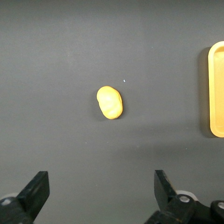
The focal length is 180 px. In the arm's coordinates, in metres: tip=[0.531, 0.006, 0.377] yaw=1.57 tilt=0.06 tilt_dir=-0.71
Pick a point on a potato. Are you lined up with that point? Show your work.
Potato: pixel (110, 103)
Going straight down, the gripper lands at: (114, 119)
Error right in the picture: about -0.012 m
Error up in the picture: about 0.047 m
Picture right, in the arm's axes = (cos(yaw), sin(yaw)) = (cos(1.57), sin(1.57)) = (0.001, 1.000)
Picture up, in the arm's axes = (-sin(yaw), cos(yaw)) = (-1.000, 0.001)
Move = error right * picture right + error up * picture up = -0.012 * (0.001, 1.000) + 0.047 * (-1.000, 0.001) = (-0.047, -0.012) m
New position = tip + move = (0.531, 0.006) + (-0.047, -0.012) = (0.484, -0.006) m
Distance to move = sqrt((-0.047)^2 + (-0.012)^2) = 0.049 m
Lined up (within 0.02 m)? 0.049 >= 0.02, so no
